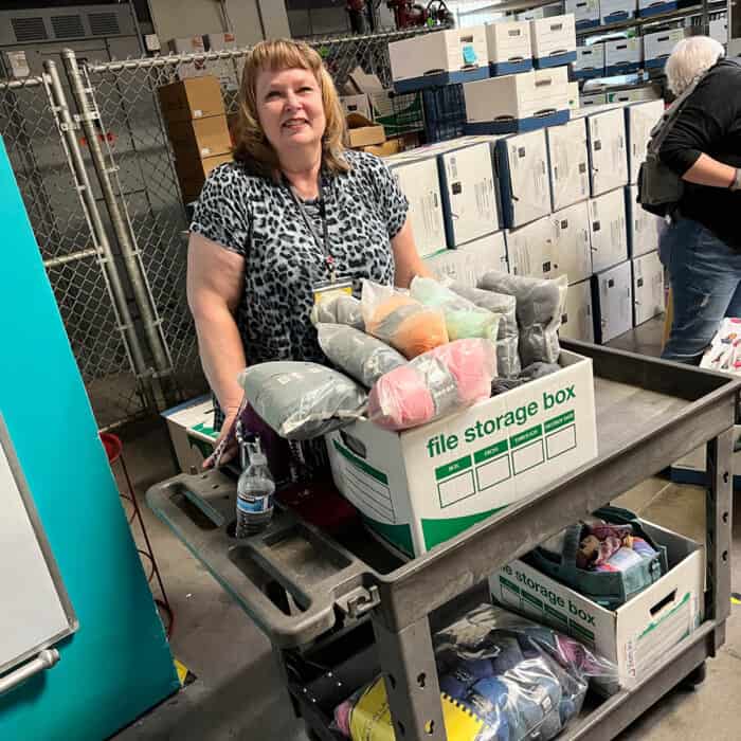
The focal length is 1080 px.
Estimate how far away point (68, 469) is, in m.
2.430
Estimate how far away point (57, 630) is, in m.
2.406
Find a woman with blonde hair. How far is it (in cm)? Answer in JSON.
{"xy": [286, 223], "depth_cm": 221.1}
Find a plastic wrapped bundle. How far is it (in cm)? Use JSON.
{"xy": [491, 683], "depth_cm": 216.1}
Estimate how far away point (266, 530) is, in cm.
191.2
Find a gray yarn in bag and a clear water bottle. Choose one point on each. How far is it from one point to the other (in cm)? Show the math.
Gray yarn in bag: pixel (302, 397), depth ~ 173.6 cm
Clear water bottle: pixel (253, 488), depth ~ 186.2 cm
Difference in the image plane ~ 18.5 cm
Depth difference = 186.2 - 173.6 = 12.6 cm
Distance = sqrt(difference in the image plane**2 + depth difference**2) = sqrt(18.5**2 + 12.6**2) = 22.4 cm
